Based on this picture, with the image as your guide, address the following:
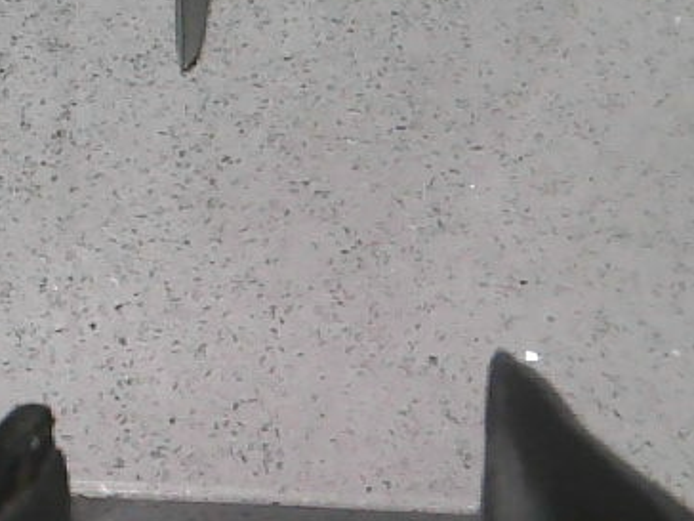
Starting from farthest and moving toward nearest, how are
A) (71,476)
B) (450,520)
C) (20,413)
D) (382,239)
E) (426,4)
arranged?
1. (426,4)
2. (382,239)
3. (450,520)
4. (71,476)
5. (20,413)

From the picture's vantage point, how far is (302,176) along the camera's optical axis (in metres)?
0.316

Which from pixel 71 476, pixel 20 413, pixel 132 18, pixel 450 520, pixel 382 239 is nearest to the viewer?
pixel 20 413

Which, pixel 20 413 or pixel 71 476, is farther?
pixel 71 476

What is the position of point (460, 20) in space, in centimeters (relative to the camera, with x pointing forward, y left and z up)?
(37.1, -4.4, 9.5)

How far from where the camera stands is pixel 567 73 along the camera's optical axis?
36.7 cm

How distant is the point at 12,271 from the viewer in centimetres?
27.6

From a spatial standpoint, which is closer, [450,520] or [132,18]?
[450,520]

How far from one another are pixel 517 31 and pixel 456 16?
25 mm

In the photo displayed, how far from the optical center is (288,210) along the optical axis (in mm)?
308

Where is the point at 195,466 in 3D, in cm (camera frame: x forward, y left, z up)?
(25.9, 4.2, -5.6)

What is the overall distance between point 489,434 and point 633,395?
0.198 metres

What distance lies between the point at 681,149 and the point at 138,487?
23.1 cm

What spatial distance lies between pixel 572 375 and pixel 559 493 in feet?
0.694

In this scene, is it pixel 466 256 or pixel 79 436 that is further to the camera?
pixel 466 256

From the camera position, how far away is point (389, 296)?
0.300 meters

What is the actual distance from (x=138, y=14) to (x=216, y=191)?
0.083 m

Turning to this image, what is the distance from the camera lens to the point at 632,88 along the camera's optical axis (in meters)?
0.370

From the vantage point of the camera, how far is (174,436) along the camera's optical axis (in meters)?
0.262

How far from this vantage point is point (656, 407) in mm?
300

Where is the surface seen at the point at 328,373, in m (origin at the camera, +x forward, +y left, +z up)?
(0.282, 0.006, -0.033)

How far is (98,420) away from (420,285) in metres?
0.109

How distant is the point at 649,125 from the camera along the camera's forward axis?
36.2 centimetres
